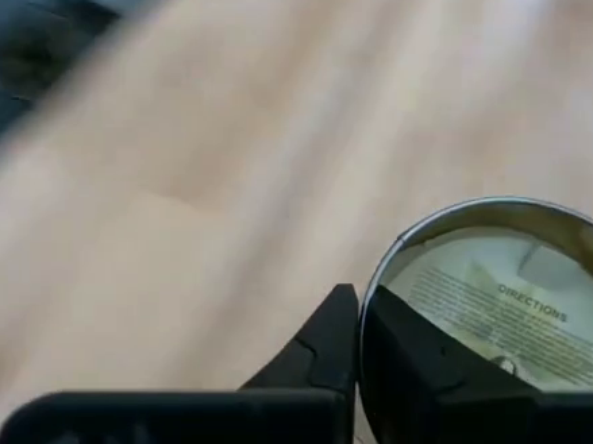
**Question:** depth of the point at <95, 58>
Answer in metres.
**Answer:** About 0.329 metres

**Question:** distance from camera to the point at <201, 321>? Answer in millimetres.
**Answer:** About 226 millimetres

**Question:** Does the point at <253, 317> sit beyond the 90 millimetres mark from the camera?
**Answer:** Yes

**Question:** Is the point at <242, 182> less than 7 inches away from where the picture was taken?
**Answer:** No

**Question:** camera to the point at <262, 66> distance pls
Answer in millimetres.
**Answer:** About 328 millimetres

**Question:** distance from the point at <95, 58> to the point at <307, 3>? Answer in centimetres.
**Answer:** About 17.5 centimetres

